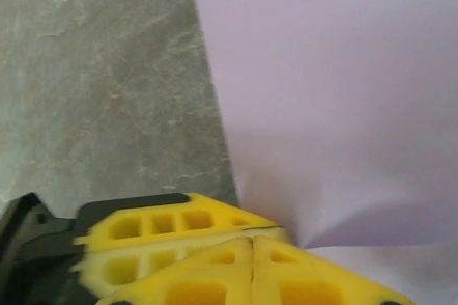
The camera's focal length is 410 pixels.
measured depth of the paper at 371,128: 11.7 centimetres.
the paper at 371,128 vertical alignment error from the gripper's centerline, hand camera: 1.5 centimetres up.
hand lateral shift for the paper at 371,128: 3.3 centimetres to the right.
